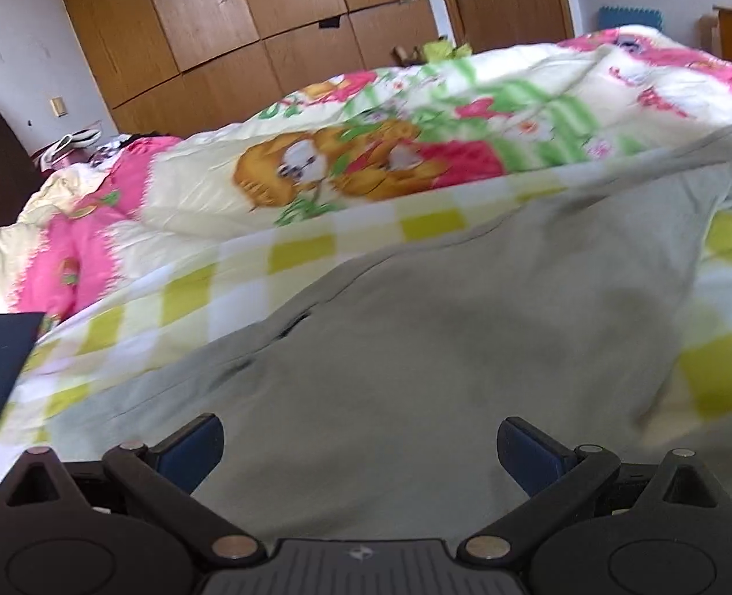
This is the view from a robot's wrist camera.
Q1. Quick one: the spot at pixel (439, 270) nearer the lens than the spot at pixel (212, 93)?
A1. yes

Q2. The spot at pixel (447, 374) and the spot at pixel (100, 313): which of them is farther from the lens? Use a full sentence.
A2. Comparing the spot at pixel (100, 313) and the spot at pixel (447, 374), the more distant object is the spot at pixel (100, 313).

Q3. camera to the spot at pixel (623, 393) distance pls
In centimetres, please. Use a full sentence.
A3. The depth of the spot at pixel (623, 393) is 17.9 centimeters.

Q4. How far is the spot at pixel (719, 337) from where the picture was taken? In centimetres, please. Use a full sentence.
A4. From the lens, the spot at pixel (719, 337) is about 18.2 centimeters away.

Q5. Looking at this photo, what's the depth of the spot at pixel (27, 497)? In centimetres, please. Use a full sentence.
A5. In camera coordinates, the spot at pixel (27, 497) has a depth of 6.3 centimeters.

